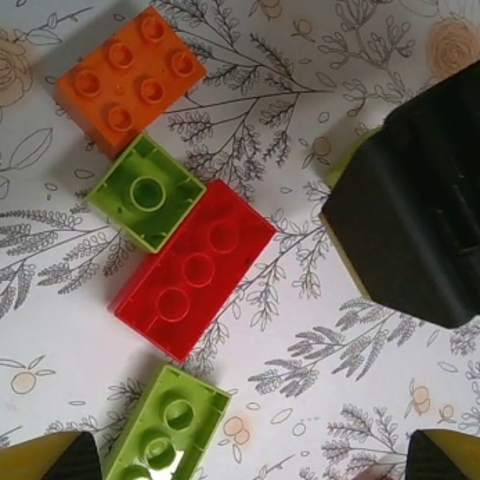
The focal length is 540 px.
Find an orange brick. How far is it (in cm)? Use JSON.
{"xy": [127, 76], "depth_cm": 19.5}
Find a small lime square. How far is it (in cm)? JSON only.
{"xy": [145, 191], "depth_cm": 19.8}
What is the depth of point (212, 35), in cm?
22.8
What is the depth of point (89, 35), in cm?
20.8
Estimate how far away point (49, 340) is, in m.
0.20
